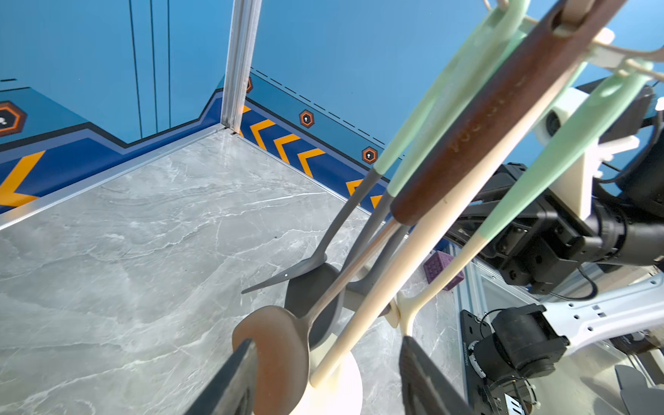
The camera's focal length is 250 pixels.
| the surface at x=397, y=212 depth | 14.7 centimetres |
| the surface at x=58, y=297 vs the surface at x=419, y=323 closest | the surface at x=58, y=297 |
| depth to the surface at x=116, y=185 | 44.4 centimetres |
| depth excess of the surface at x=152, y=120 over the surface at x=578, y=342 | 16.0 centimetres |
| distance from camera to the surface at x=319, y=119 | 68.8 centimetres |
